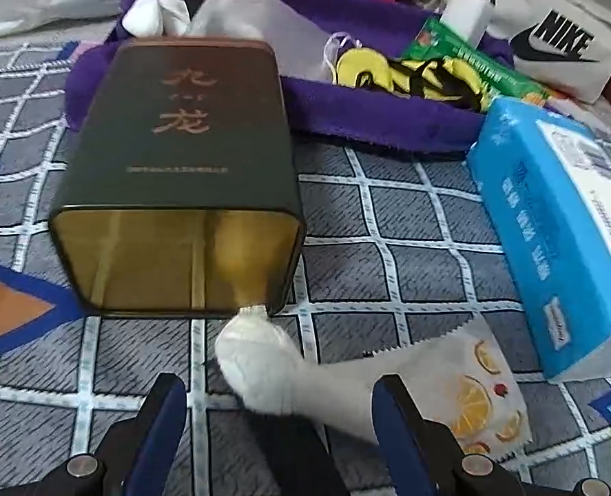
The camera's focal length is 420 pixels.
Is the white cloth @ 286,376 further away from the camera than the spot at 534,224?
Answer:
No
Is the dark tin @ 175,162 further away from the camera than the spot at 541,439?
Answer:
No
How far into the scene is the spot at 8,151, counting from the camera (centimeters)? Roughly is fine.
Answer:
Approximately 19 centimeters.
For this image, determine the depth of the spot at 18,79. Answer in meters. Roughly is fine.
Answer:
0.24 meters.
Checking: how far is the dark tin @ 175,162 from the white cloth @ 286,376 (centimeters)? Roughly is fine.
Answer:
They're about 8 centimeters apart.
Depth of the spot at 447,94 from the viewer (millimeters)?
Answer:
Approximately 254 millimeters.
